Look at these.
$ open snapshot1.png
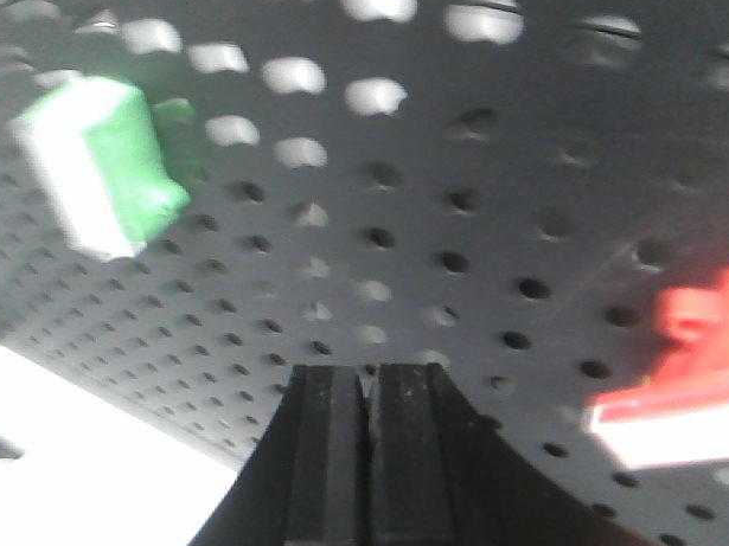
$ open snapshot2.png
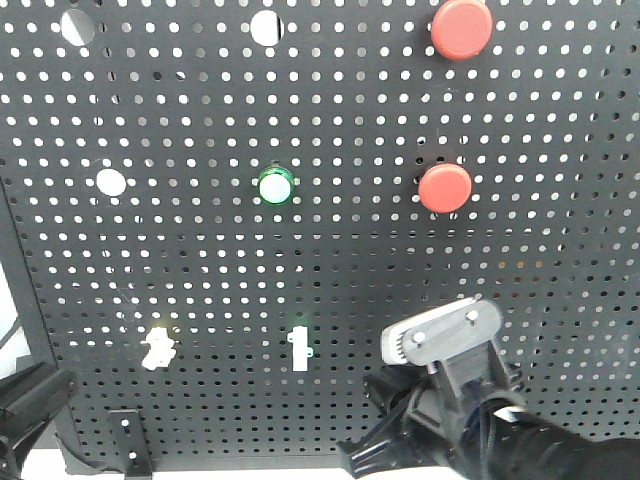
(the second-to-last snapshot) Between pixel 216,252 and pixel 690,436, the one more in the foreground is pixel 690,436.
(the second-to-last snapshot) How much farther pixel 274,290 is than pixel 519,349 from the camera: 1 inch.
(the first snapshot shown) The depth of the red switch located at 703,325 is 4 inches.
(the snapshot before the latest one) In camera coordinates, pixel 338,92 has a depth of 4 inches.
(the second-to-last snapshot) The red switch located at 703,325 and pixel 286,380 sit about 5 inches from each other.
